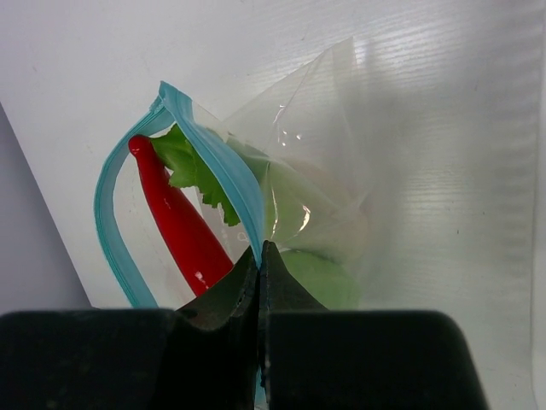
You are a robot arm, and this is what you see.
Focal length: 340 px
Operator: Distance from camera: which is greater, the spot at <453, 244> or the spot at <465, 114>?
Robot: The spot at <453, 244>.
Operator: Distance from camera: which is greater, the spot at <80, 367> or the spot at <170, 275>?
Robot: The spot at <170, 275>.
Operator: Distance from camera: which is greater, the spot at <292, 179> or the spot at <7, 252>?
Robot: The spot at <7, 252>.
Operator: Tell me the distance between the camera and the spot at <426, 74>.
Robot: Maybe 20.4cm.
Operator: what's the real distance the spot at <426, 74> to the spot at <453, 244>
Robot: 11.6cm
